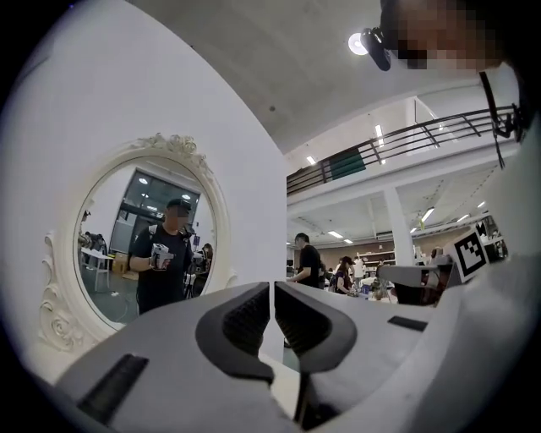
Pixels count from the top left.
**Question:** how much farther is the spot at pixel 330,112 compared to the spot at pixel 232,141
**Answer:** 2429 millimetres.

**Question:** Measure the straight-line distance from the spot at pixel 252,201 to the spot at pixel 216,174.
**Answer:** 214 millimetres.

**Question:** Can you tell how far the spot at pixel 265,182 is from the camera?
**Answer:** 754 millimetres.

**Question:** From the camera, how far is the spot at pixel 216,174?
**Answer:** 494 millimetres.

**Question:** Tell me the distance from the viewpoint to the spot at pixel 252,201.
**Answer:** 628 millimetres.

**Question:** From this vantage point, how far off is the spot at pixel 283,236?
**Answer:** 790 millimetres.

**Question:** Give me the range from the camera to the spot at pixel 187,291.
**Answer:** 346 millimetres.

